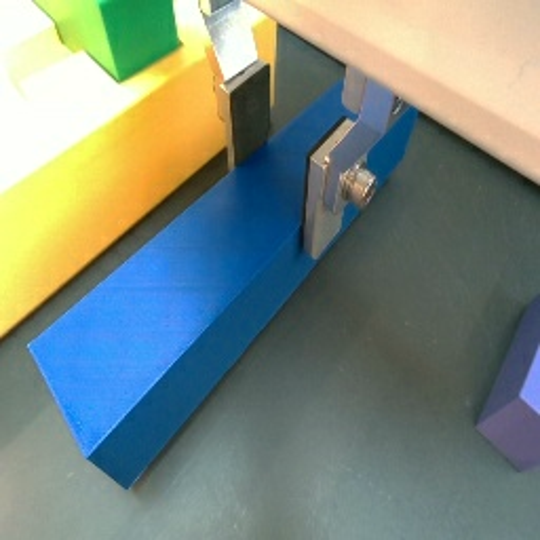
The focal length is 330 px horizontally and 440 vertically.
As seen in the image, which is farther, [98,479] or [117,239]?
[117,239]

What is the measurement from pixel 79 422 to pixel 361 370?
4.52 inches

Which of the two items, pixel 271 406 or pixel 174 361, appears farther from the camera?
pixel 271 406

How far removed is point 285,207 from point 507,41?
9.1 cm

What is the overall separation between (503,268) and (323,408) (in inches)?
4.79

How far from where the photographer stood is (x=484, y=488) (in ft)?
0.432

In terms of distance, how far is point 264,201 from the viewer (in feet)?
0.440

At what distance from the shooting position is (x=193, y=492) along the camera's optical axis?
0.128 m

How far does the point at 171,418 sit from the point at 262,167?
0.085 metres

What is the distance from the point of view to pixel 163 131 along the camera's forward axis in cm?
16.9

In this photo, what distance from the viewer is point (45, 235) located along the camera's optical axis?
0.145m

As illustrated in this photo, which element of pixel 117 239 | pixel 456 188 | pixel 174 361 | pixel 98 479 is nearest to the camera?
pixel 174 361

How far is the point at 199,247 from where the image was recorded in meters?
0.122

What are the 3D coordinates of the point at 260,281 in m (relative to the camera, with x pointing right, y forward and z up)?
(-0.001, 0.120, -0.003)

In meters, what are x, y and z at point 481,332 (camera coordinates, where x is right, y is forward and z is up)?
(0.109, 0.163, -0.023)

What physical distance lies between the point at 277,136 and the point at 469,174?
14.2 cm

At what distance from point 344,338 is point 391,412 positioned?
3.2 centimetres

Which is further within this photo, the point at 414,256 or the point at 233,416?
the point at 414,256

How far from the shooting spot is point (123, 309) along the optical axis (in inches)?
4.29

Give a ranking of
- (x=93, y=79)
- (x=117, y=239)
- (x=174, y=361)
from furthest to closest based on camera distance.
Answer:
1. (x=117, y=239)
2. (x=93, y=79)
3. (x=174, y=361)

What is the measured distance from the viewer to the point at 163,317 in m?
0.107

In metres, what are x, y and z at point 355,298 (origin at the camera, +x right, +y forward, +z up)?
(0.047, 0.170, -0.011)

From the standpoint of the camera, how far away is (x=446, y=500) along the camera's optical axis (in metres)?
0.129
